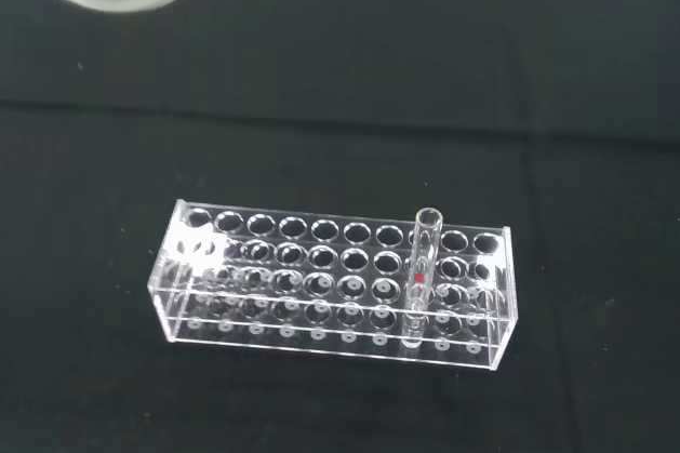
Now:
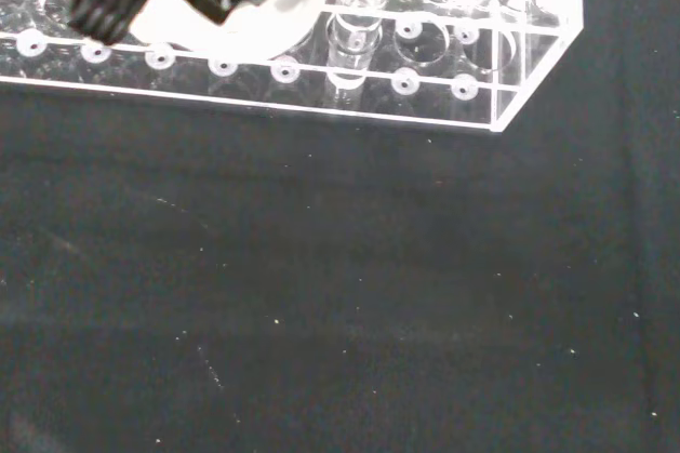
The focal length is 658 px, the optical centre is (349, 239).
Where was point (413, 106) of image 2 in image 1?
[446, 356]
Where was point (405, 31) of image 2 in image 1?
[441, 319]
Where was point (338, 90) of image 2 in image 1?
[407, 348]
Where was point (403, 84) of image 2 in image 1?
[441, 345]
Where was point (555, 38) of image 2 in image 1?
[508, 322]
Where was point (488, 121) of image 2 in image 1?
[488, 364]
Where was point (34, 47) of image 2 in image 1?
[256, 329]
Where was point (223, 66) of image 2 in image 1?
[348, 337]
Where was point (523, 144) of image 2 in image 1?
[508, 377]
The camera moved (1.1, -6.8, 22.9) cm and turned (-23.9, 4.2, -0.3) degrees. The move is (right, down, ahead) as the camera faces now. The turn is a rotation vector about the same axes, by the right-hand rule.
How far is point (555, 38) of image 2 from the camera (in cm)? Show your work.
In image 1: (508, 322)
Lens distortion: small
Corrected for the turn = (508, 322) rotated by (23.9, -4.2, 0.3) degrees = (462, 43)
Shift in x = 462 - 555 = -93 px
Pixels from centre = 462 - 349 = 113 px
Depth = (focal length * move right - pixels from centre * move ahead) / shift = (658 * 1.1 - 113 * 22.9) / (-93) = (723.8 - 2587.7) / (-93) = -1863.9 / (-93) = 20.0 cm
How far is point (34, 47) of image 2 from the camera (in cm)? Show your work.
In image 1: (256, 329)
Lens distortion: small
Corrected for the turn = (256, 329) rotated by (23.9, -4.2, 0.3) degrees = (202, 47)
Shift in x = 202 - 34 = 168 px
Pixels from centre = 202 - 349 = -147 px
Depth = (focal length * move right - pixels from centre * move ahead) / shift = (658 * 1.1 - (-147) * 22.9) / 168 = (723.8 - (-3366.3)) / 168 = 4090.1 / 168 = 24.3 cm
